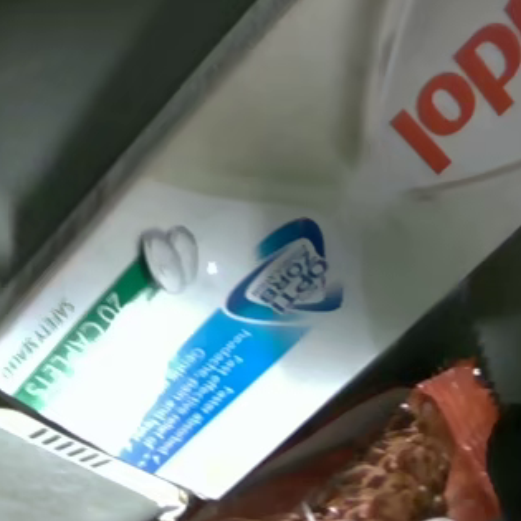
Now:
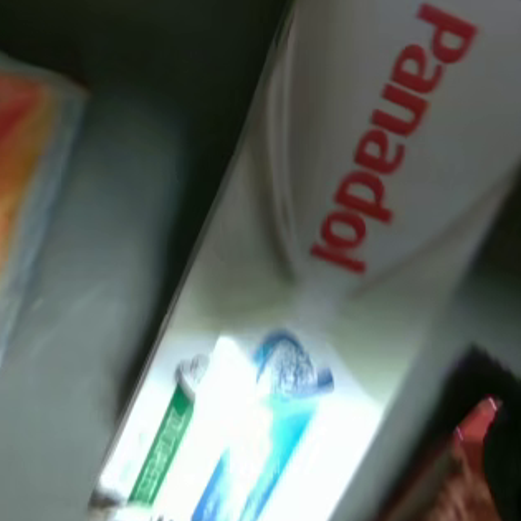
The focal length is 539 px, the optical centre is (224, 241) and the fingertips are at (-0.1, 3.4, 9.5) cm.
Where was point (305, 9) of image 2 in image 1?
out of view
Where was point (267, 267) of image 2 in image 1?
[327, 128]
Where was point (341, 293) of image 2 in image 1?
[404, 192]
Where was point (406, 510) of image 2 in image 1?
[306, 449]
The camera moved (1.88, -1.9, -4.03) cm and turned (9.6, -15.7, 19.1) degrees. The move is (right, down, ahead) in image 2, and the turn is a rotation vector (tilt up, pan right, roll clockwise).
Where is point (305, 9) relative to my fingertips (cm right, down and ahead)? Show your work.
Same point in image 1: out of view, so can't triangulate
Depth by eye: about 10.1 cm
Right of the camera = (x - centre x) * depth / focal length = (305 - 224) * 10.1 / 539 = 1.5 cm
Down from the camera = (y - centre y) * depth / focal length = (9 - 241) * 10.1 / 539 = -4.3 cm
From the fingertips = (right, down, depth) - fingertips = (1.5, -4.3, 10.1) - (-0.1, 3.4, 9.5) = (1.6, -7.7, 0.6) cm
Is that point where the fingertips would close? no
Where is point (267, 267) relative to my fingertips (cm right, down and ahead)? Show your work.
Same point in image 1: (327, 128)
Lens distortion: small
With the camera's turn undone = (327, 128) rotated by (-9.6, 15.7, -19.1) degrees = (453, 159)
Disparity in x = 453 - 267 = 186 px
Pixels from centre = 453 - 224 = 229 px
Depth = (focal length * move right - pixels from centre * move ahead) / disparity = (539 * 1.88 - 229 * (-4.03)) / 186 = (1013.32 - (-922.87)) / 186 = 1936.19 / 186 = 10.4 cm
Right of the camera = (x - centre x) * depth / focal length = (267 - 224) * 10.4 / 539 = 0.8 cm
Down from the camera = (y - centre y) * depth / focal length = (267 - 241) * 10.4 / 539 = 0.5 cm
From the fingertips = (right, down, depth) - fingertips = (0.8, 0.5, 10.4) - (-0.1, 3.4, 9.5) = (0.9, -2.9, 0.9) cm
Is that point where the fingertips would close? no
